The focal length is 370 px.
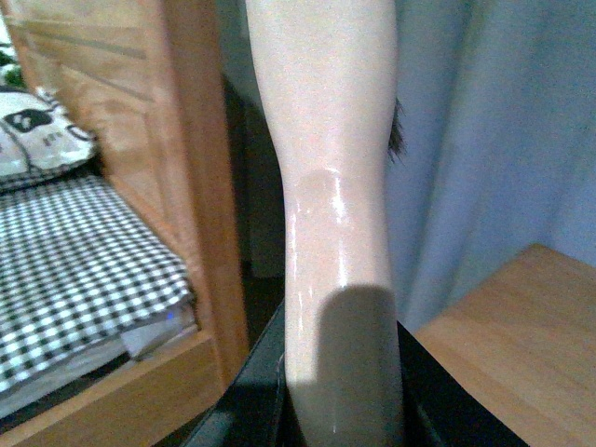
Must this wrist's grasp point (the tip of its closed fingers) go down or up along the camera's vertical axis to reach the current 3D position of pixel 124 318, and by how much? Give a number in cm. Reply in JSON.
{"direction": "down", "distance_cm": 9.1}

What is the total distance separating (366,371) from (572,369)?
1.625 ft

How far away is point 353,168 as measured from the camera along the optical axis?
0.080 meters

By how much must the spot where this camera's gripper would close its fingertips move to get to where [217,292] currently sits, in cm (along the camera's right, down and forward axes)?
(-11.3, 6.2, 38.1)

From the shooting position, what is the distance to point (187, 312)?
0.516 metres

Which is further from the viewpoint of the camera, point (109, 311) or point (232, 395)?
point (109, 311)

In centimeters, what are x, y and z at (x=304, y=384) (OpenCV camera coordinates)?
(0.1, 2.8, 6.7)

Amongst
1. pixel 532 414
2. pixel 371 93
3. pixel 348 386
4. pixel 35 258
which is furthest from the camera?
pixel 35 258

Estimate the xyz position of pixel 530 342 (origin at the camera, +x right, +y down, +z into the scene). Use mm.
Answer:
(292, 144, 463)

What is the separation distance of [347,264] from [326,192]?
0.64 inches

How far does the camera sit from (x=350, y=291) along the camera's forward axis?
7.0 cm

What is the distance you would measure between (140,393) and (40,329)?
0.147m

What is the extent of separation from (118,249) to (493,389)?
0.540 metres

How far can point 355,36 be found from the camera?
8.6 cm

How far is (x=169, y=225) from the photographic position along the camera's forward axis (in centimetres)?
51.2

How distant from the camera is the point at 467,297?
545 millimetres

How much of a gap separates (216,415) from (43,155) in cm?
88.7

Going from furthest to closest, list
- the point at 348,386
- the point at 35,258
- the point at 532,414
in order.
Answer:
1. the point at 35,258
2. the point at 532,414
3. the point at 348,386

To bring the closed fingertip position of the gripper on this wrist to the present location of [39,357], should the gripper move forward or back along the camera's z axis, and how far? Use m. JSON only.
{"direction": "forward", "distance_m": 0.307}

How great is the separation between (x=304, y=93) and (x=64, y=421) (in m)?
0.518

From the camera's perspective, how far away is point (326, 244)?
0.244 feet

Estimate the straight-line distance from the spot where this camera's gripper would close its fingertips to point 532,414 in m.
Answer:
0.409

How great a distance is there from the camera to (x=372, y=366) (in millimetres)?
67

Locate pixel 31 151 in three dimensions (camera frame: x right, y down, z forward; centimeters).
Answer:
(-54.6, -15.7, 75.1)

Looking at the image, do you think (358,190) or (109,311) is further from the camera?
(109,311)

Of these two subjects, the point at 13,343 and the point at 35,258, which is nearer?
the point at 13,343

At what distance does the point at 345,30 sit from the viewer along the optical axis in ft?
0.283
